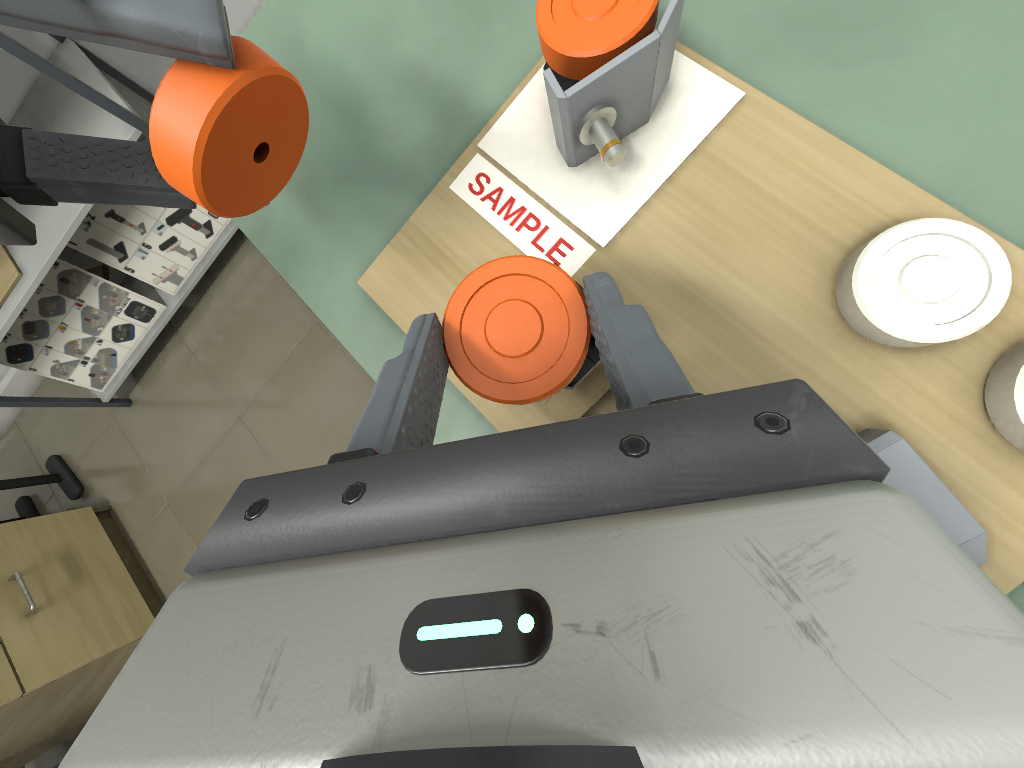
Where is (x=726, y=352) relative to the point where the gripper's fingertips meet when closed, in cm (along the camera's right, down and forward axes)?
(12.0, 1.0, 5.4)

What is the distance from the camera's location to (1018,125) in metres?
0.186

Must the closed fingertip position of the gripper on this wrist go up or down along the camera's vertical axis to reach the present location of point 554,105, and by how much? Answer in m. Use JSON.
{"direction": "up", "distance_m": 0.118}

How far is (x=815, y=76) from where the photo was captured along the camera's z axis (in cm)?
21.0

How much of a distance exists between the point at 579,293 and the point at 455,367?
5.6cm

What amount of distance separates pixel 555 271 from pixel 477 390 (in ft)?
0.182

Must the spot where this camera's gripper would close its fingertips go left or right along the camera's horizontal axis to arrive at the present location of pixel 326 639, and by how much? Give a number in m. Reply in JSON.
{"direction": "left", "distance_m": 0.025}

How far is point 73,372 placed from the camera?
4.149 ft

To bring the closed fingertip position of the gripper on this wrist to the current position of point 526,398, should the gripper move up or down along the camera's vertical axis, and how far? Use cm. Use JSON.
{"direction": "down", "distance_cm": 3.4}

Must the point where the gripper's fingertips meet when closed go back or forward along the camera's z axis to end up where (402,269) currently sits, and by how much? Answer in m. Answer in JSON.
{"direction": "forward", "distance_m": 0.110}

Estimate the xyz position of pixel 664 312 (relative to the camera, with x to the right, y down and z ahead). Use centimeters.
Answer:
(9.0, -4.2, 21.4)

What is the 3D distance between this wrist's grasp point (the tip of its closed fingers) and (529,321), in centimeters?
1.1

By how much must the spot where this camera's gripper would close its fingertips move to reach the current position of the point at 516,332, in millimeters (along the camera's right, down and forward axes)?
(1, 8, -7)

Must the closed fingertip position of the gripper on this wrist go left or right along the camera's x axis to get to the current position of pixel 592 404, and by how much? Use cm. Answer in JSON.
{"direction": "right", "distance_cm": 4.6}

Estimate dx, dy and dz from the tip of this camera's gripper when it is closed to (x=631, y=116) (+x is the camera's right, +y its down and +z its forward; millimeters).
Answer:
(68, -125, 59)

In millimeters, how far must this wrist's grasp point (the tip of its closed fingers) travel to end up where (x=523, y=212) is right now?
123

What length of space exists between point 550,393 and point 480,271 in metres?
0.057

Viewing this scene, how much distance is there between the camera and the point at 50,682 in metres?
1.006

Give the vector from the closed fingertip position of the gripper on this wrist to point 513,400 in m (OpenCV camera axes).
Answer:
(0.000, 0.035, -0.009)

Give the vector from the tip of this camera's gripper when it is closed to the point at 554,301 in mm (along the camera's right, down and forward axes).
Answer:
(16, -4, -8)
